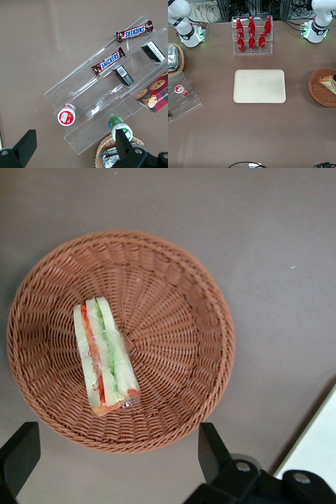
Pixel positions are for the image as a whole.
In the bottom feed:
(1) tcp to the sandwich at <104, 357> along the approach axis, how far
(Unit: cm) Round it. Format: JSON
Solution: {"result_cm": 15}
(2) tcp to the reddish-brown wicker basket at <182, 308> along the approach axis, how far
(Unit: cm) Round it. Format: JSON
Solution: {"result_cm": 22}
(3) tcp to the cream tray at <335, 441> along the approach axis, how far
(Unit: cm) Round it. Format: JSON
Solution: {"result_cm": 22}
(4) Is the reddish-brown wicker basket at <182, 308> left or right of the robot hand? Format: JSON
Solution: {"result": "right"}
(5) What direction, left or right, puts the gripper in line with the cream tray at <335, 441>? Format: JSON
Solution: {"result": "right"}
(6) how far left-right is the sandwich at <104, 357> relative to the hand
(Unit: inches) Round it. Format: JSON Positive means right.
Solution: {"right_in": -1}
